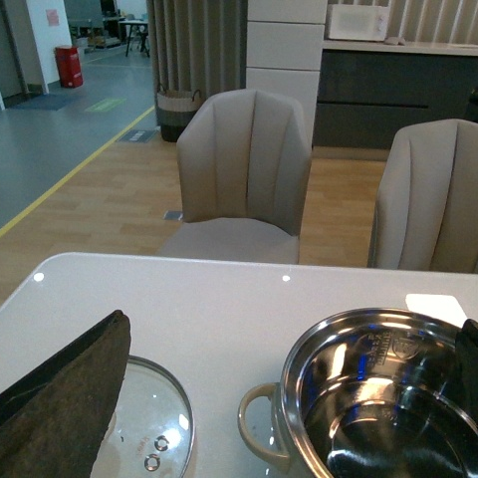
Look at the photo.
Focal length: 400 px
> Fingertips to the pot at (367,398): how far (millimeters)? Roughly is fine. Just the number.
382
> Must the end effector translate rightward to align with the lid at (148,440)? (yes/no)
no
> To aim straight at the lid at (148,440), how far up or down in the gripper frame should the gripper travel (millimeters)? Roughly is fine. Just the number. Positive means down.
+343
> How much more must the gripper move forward for its fingers to be level with the lid at (148,440) (millimeters)? Roughly is fine. Just the number.
198
